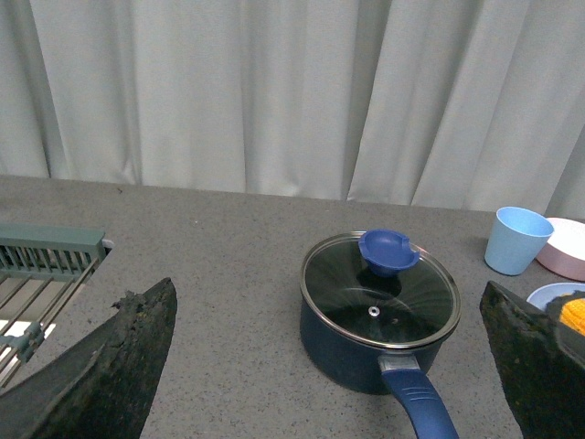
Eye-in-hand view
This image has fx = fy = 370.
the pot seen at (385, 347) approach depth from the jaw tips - 14.4 centimetres.
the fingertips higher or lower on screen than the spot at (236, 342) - Higher.
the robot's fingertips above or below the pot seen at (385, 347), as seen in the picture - Above.
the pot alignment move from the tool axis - Right: 7.1 centimetres and down: 18.5 centimetres.
